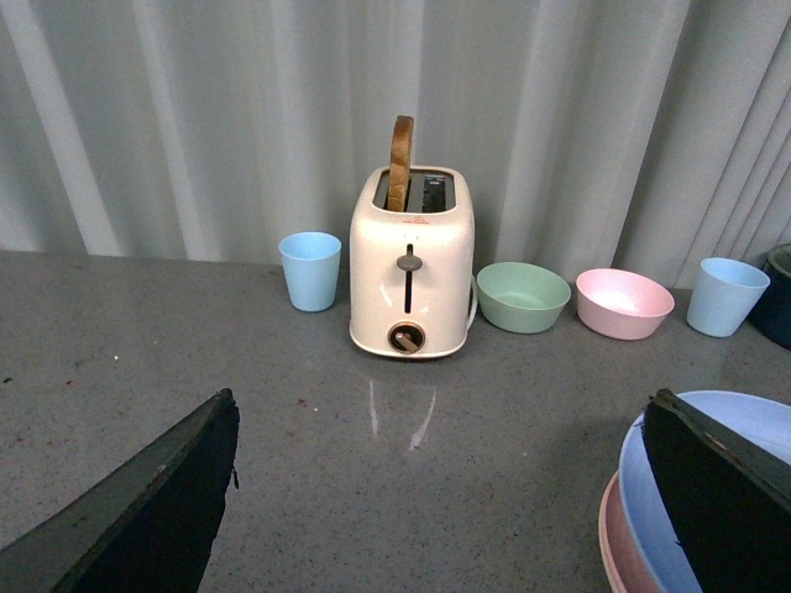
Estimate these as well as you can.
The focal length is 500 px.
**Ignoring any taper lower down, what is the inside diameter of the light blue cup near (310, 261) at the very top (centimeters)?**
7

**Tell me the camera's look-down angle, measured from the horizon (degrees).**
31

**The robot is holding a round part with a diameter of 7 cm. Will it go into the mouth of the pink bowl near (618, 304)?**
yes

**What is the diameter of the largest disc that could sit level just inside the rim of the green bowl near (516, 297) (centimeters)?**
11

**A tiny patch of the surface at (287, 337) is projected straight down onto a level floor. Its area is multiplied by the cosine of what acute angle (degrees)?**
0

